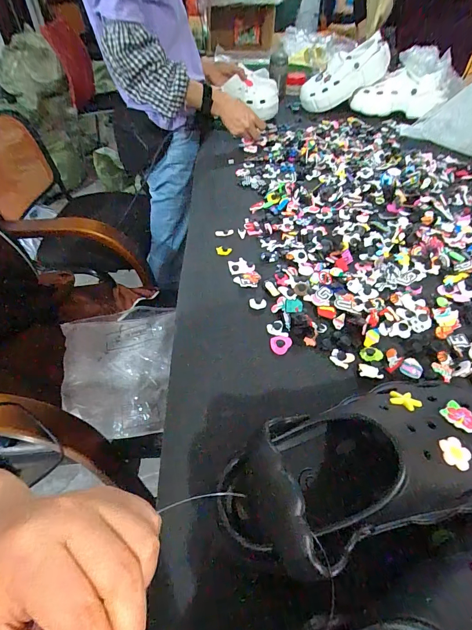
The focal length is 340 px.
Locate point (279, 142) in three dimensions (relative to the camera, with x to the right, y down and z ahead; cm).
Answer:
(11.4, -44.9, 89.4)

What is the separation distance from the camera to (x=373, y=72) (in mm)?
1047

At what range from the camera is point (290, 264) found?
1.814 feet

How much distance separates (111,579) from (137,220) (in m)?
1.102

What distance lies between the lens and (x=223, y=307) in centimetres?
51.0

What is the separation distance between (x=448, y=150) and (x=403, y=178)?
220mm

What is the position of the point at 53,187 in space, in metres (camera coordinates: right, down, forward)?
(-0.902, -0.629, 1.691)

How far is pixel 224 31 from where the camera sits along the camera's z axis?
181.9 cm

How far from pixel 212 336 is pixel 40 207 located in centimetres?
181.9

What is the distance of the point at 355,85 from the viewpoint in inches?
41.49

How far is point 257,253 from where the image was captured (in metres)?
0.578

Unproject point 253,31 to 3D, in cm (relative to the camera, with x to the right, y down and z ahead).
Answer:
(10.0, -166.2, 200.3)

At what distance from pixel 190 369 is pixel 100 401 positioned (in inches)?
16.01

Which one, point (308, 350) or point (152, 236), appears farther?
point (152, 236)

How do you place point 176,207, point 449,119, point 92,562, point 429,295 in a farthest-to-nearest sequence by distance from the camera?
point 176,207 → point 449,119 → point 429,295 → point 92,562

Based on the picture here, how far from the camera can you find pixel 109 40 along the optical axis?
29.25 inches

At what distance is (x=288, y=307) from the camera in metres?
0.475

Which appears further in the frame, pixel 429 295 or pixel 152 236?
pixel 152 236

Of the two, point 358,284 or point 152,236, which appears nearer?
point 358,284

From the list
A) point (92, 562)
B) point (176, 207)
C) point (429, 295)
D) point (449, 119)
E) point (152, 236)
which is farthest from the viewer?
point (152, 236)

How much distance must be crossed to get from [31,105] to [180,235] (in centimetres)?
162.1

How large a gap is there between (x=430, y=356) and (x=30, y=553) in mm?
432

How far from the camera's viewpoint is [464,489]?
0.260 meters
